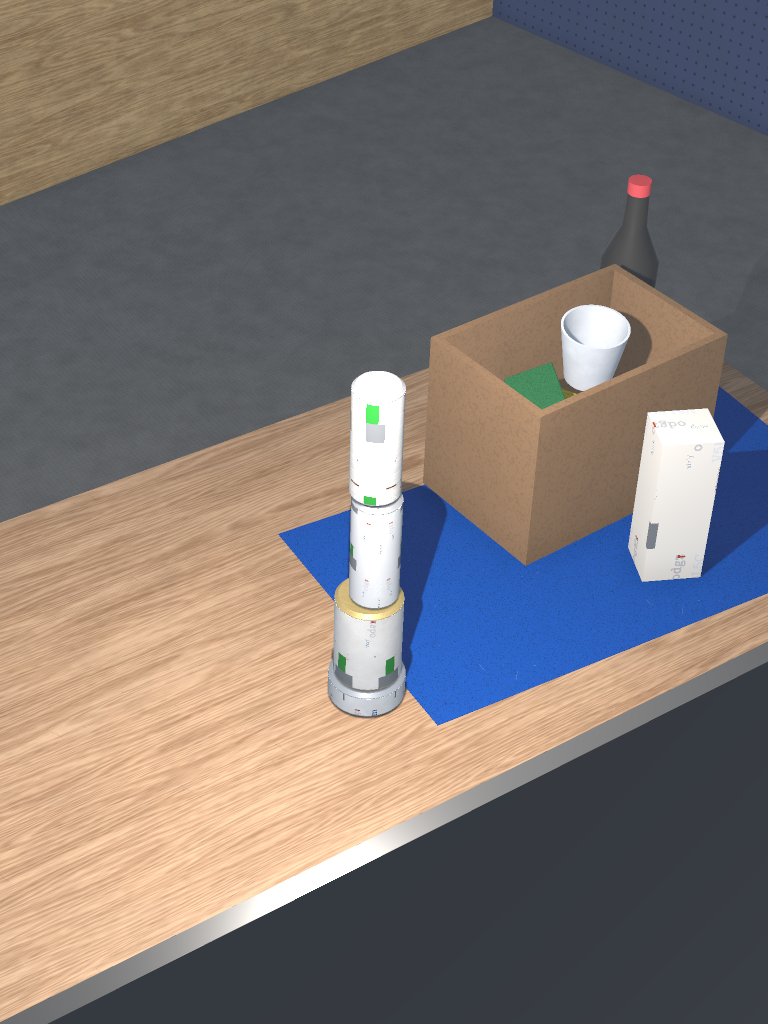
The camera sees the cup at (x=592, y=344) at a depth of 2.28m.
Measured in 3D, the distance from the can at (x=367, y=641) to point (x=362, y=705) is 0.09m.
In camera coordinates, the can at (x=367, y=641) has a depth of 1.94m.
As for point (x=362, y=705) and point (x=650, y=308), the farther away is point (x=650, y=308).
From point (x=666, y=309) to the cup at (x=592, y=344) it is 0.10m.
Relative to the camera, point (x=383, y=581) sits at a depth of 1.90m.
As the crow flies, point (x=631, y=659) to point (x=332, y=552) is 0.39m.
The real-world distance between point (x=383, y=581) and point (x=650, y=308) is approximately 0.62m.
